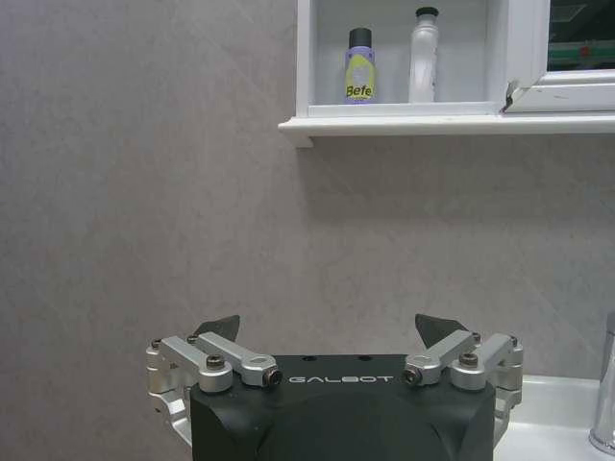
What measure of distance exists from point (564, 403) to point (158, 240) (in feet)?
2.342

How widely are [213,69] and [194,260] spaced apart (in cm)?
33.5

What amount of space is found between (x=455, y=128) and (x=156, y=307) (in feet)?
1.900

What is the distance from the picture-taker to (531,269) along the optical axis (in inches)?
23.26

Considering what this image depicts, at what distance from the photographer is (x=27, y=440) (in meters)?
0.739

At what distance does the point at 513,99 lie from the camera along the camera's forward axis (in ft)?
1.556

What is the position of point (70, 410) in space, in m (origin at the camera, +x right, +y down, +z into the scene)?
(-0.458, 0.340, 0.723)

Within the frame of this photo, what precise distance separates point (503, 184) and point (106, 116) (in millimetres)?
692

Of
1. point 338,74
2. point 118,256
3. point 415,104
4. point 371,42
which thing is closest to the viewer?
point 415,104

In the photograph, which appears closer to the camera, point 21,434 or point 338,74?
point 338,74

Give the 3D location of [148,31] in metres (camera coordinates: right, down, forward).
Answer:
(-0.282, -0.360, 0.663)

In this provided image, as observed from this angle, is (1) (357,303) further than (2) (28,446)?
No

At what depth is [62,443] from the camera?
73.0cm

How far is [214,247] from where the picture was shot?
0.667 meters

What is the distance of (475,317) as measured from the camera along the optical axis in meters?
0.608

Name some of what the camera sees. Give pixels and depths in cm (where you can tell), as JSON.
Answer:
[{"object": "yellow label", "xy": [359, 76], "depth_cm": 54.8}, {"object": "dark cap", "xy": [427, 12]}]

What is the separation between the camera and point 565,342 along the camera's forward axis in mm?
590

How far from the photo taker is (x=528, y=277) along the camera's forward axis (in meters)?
0.592
